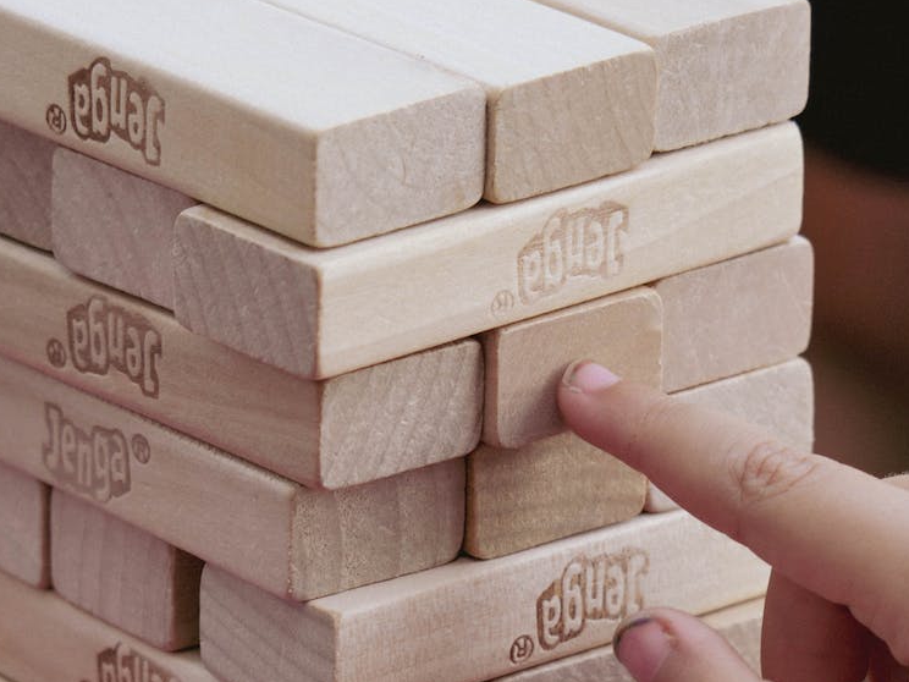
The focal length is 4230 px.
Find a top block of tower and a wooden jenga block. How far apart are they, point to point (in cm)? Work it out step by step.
Top block of tower: pixel (192, 86), depth ≈ 48.4 cm
Wooden jenga block: pixel (484, 256), depth ≈ 48.9 cm
Difference across the image ≈ 3.8 cm
Depth difference = 48.9 − 48.4 = 0.5 cm
Total distance = √(difference across the image² + depth difference²) = √(3.8² + 0.5²) = 3.8 cm
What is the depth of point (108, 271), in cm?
50.4
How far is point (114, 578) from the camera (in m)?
0.520
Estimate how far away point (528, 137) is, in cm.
49.0
